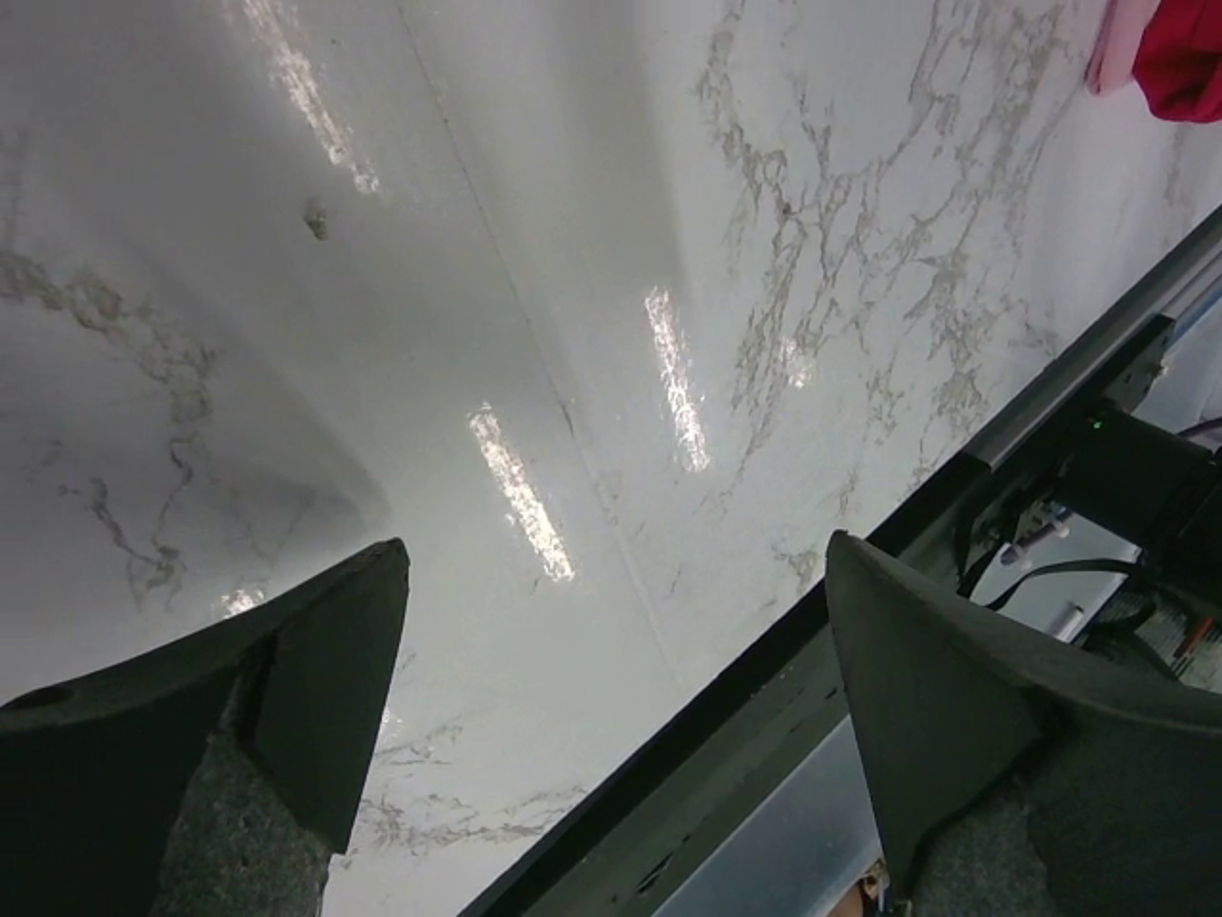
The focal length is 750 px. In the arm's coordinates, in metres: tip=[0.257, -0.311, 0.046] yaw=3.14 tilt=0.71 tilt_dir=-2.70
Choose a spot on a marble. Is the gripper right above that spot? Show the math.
Marble: at (596, 300)
Where the gripper would land: (514, 470)
Error right in the picture ≈ 0.023 m
Error up in the picture ≈ 0.037 m
Picture right, in the arm's axes = (cos(yaw), sin(yaw)) = (cos(3.14), sin(3.14)) = (-1.000, 0.002)
Picture up, in the arm's axes = (-sin(yaw), cos(yaw)) = (-0.002, -1.000)
Move = error right · picture right + error up · picture up = 0.023 · (-1.000, 0.002) + 0.037 · (-0.002, -1.000) = (-0.023, -0.037) m
Target = tip + move = (0.257, -0.311) + (-0.023, -0.037) = (0.234, -0.348) m
Length of the move = √((-0.023)² + (-0.037)²) = 0.044 m
Lined up (within 0.02 m)? 0.044 ≥ 0.02, so no
